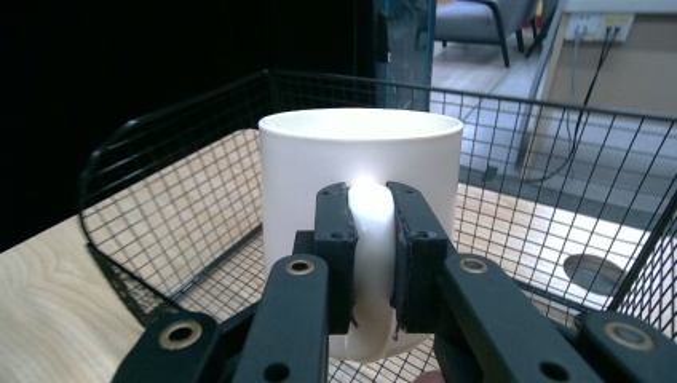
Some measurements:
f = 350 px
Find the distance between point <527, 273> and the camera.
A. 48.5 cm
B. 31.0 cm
B
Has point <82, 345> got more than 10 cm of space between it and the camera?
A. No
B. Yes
B
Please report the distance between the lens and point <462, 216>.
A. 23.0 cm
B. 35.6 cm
B
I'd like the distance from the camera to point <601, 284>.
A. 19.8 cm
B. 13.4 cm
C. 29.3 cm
C
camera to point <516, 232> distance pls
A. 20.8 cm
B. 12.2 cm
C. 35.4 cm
C
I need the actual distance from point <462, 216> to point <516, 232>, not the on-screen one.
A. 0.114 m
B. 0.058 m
B
